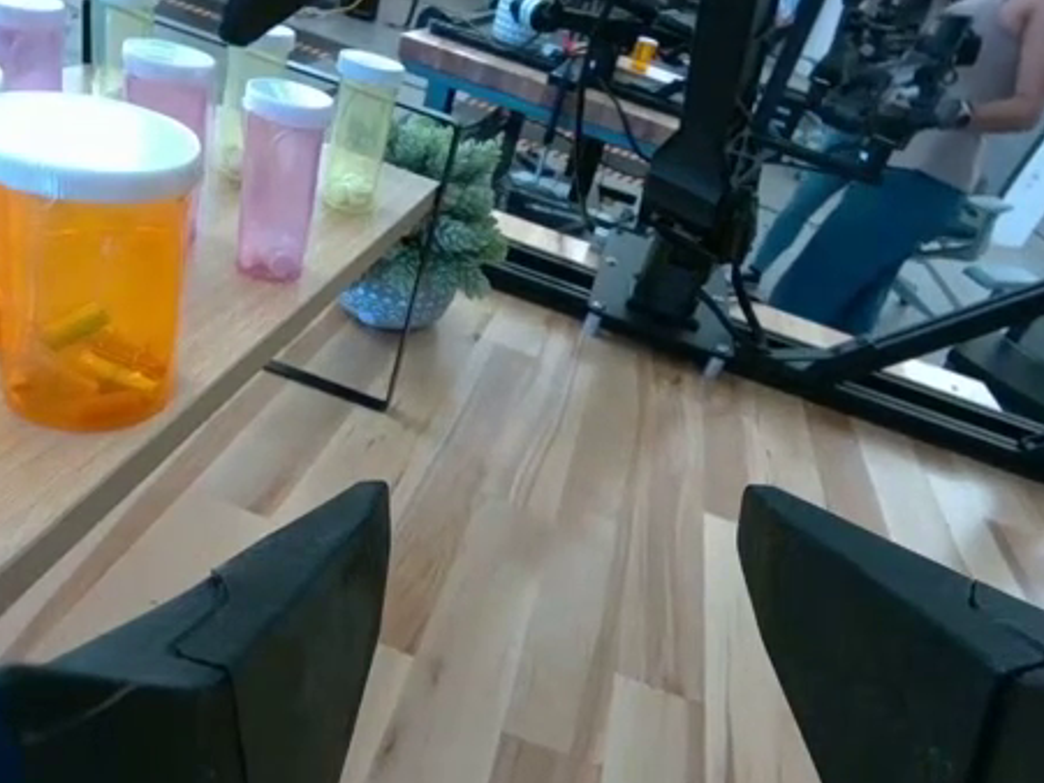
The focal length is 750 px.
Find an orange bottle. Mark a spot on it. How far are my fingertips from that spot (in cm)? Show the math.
Where the fingertips would meet: pixel (581, 522), depth ≈ 11.0 cm
Orange bottle: pixel (82, 165), depth ≈ 14.2 cm
Ahead = object depth - fingertip depth = 14.2 - 11.0 = 3.2 cm
Right of the fingertips ≈ -9.2 cm
Down from the fingertips ≈ -6.2 cm
Total distance = √(ahead² + right² + down²) = √(3.2² + (-9.2)² + (-6.2)²) = 11.5 cm
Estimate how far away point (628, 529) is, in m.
0.44
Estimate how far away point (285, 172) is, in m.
0.24
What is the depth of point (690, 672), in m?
0.36
